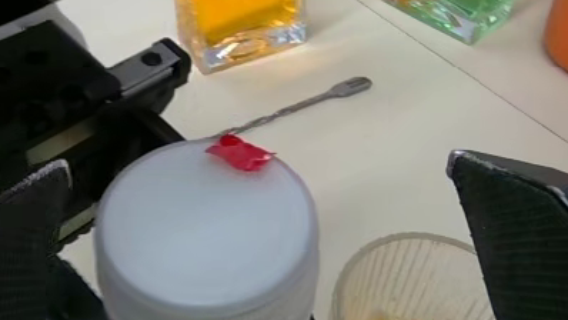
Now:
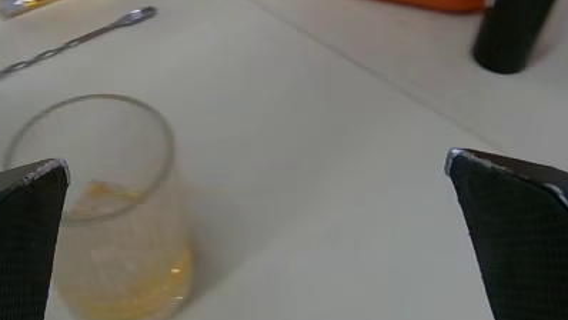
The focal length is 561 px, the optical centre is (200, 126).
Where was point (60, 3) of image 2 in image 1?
[259, 62]
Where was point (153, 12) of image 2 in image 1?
[367, 84]
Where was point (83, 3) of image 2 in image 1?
[285, 65]
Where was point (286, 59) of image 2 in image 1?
[527, 160]
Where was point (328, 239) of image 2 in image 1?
out of view
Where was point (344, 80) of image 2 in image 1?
out of view
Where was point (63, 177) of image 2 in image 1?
on the gripper
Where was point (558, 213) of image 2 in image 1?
on the gripper
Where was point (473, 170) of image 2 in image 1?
on the gripper
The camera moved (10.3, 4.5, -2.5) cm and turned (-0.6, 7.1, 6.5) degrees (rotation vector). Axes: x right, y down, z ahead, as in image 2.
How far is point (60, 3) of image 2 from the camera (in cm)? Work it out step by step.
In image 1: (259, 62)
Lens distortion: small
Without the rotation = (259, 62) rotated by (0.6, -7.1, -6.5) degrees = (182, 54)
Disparity in x = 182 - 60 = 122 px
Pixels from centre = 182 - 200 = -18 px
Depth = (focal length * move right - pixels from centre * move ahead) / disparity = (561 * 10.3 - (-18) * (-2.5)) / 122 = (5778.3 - 45) / 122 = 5733.3 / 122 = 47.0 cm
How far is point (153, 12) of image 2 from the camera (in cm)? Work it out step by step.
In image 1: (367, 84)
Lens distortion: small
Without the rotation = (367, 84) rotated by (0.6, -7.1, -6.5) degrees = (288, 65)
Disparity in x = 288 - 153 = 135 px
Pixels from centre = 288 - 200 = 88 px
Depth = (focal length * move right - pixels from centre * move ahead) / disparity = (561 * 10.3 - 88 * (-2.5)) / 135 = (5778.3 - (-220)) / 135 = 5998.3 / 135 = 44.4 cm
